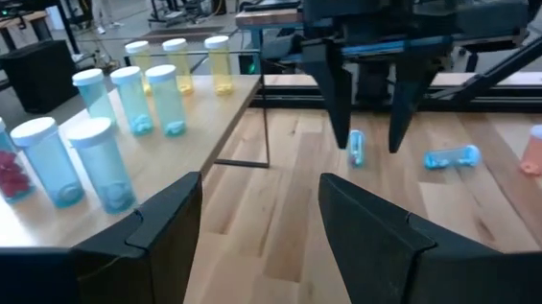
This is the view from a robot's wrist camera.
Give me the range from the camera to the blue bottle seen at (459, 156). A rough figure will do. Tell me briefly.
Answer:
The blue bottle seen at (459, 156) sits about 42 centimetres away.
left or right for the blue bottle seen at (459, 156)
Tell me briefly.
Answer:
From what I can see, right.
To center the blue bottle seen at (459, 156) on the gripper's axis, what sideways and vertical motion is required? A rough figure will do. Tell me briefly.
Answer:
You'd move 29 centimetres to the right and 12 centimetres down.
